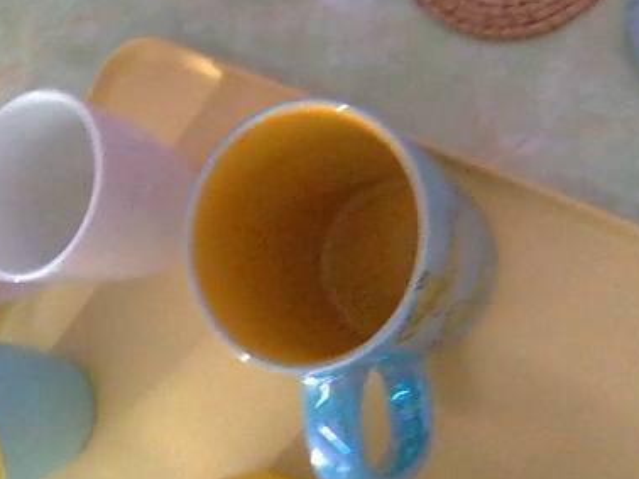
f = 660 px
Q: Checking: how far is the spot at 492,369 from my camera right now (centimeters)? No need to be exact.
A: 29
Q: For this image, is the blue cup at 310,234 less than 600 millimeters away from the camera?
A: yes
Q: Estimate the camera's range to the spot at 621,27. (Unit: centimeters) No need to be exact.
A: 28
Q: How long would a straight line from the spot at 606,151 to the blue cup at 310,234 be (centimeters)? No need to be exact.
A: 13
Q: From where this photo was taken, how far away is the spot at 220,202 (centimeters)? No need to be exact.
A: 23
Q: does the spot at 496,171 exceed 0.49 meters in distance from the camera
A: no
